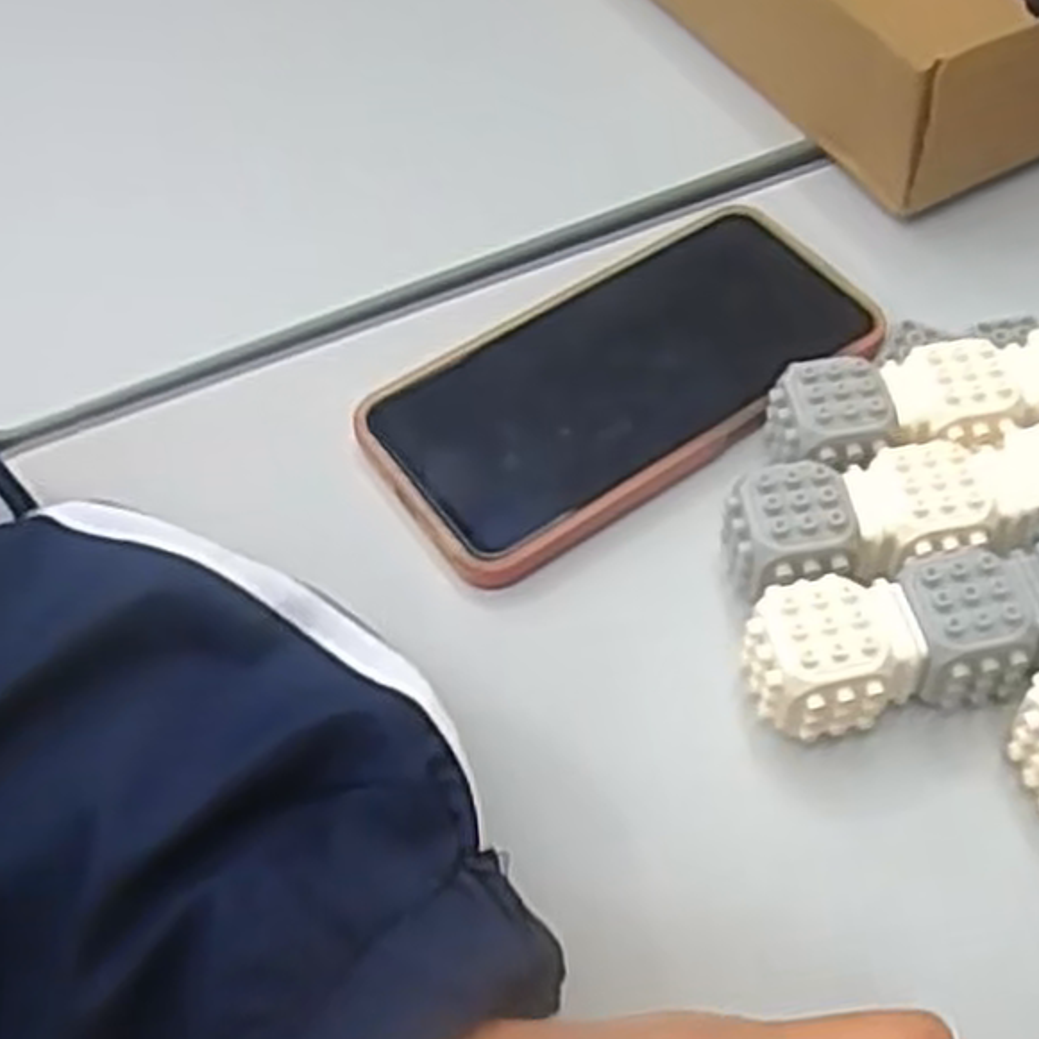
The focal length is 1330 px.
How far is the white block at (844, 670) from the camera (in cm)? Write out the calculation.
Opposite edges: (739, 652), (927, 652)
Physical span parallel to the image plane ~ 5.0 cm
Apparent span = 927 - 739 = 188 px
Distance = focal length * physical span / apparent span = 1330 * 5.0 / 188 = 35.4 cm
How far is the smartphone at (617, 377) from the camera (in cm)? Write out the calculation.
Opposite edges: (408, 515), (823, 263)
Physical span parallel to the image plane ~ 16.0 cm
Apparent span = sqrt((823 - 408)**2 + (515 - 263)**2) = 486 px
Distance = focal length * physical span / apparent span = 1330 * 16.0 / 486 = 43.8 cm
